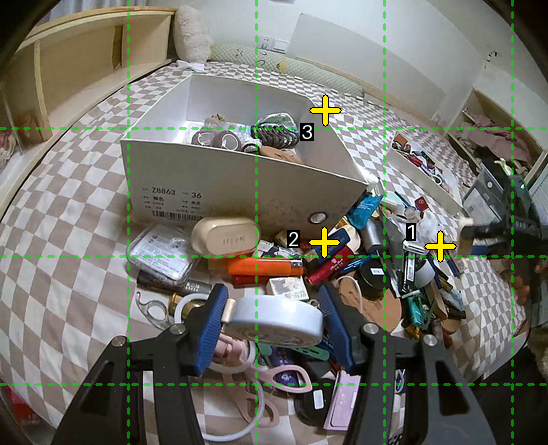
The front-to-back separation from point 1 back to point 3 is 25.5 centimeters.
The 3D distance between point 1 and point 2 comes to 33.7 centimeters.
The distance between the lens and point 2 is 24.8 centimeters.
